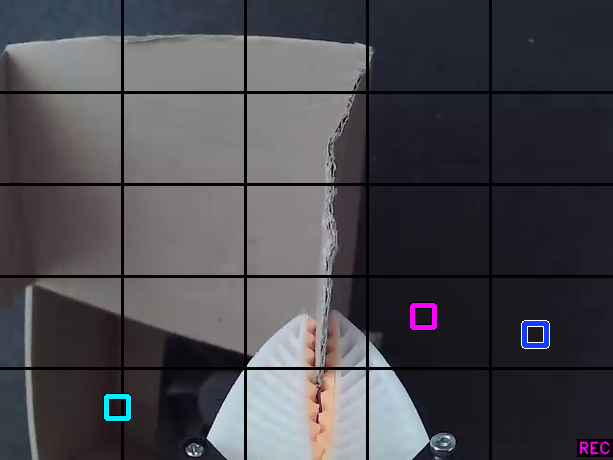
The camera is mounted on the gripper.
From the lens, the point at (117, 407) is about 33 centimeters away.
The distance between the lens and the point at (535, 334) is 27 centimeters.
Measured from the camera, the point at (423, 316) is 28 centimeters away.
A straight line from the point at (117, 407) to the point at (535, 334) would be 28 centimeters long.
